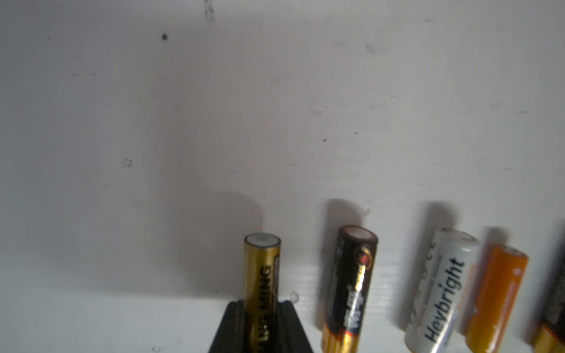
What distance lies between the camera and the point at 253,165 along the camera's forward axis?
0.093m

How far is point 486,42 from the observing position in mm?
92

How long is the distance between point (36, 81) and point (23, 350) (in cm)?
10.8

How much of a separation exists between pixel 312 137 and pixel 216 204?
0.044 metres

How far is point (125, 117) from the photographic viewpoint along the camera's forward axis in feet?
0.281

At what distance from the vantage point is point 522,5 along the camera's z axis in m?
0.091

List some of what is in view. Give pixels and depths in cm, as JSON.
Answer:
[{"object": "gold battery", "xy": [261, 264], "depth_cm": 8.0}, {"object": "black battery", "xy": [351, 291], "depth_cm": 9.2}]

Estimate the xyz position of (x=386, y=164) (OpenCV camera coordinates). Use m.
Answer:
(0.039, -0.004, 0.098)

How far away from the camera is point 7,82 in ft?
0.261

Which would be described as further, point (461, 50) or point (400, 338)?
point (400, 338)

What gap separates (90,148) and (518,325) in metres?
0.191

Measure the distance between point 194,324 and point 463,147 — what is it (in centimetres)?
12.7

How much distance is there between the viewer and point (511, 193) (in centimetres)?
10.5

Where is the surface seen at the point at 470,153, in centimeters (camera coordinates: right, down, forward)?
(7.1, -0.8, 10.0)

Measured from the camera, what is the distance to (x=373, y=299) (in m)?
0.110

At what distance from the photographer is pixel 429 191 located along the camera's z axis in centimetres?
10.2

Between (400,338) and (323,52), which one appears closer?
(323,52)
